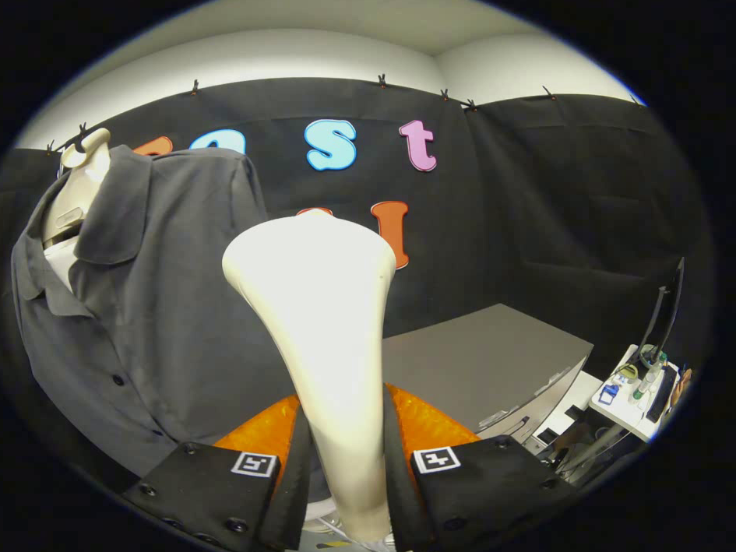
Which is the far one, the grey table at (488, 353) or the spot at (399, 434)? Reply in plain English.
My answer is the grey table at (488, 353).

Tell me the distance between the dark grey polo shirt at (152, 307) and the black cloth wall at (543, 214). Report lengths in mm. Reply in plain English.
My estimate is 1383 millimeters.

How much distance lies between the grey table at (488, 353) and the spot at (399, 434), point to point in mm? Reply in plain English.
My estimate is 443 millimeters.

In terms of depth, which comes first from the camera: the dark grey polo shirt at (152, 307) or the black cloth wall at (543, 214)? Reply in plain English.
The dark grey polo shirt sits closer.

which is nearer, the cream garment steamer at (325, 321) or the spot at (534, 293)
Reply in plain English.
The cream garment steamer at (325, 321) is closest.

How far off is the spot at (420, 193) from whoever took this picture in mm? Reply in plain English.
Close to 1086 millimeters.

